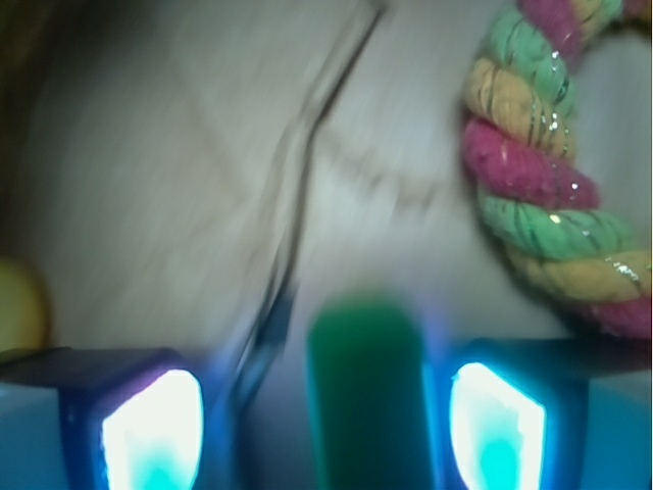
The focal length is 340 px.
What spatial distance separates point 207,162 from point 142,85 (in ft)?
0.092

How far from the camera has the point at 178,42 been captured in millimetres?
87

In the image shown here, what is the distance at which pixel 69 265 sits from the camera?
0.088 meters

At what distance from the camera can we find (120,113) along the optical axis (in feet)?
0.289

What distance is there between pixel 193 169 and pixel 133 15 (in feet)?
0.160

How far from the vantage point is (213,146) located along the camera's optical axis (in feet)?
0.289

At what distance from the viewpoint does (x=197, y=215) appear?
3.49 inches

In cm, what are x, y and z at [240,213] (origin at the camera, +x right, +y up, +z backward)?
(-1.8, 0.9, -8.8)

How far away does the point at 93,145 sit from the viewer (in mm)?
89

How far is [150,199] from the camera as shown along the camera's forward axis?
88 millimetres

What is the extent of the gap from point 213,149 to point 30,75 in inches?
2.60

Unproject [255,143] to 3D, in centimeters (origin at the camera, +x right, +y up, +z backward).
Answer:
(-1.4, 2.8, -8.8)

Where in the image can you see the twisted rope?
(541,184)

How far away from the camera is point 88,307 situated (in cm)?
8.7

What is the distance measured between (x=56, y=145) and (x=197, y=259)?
0.053 meters

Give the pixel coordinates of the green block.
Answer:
[366,388]
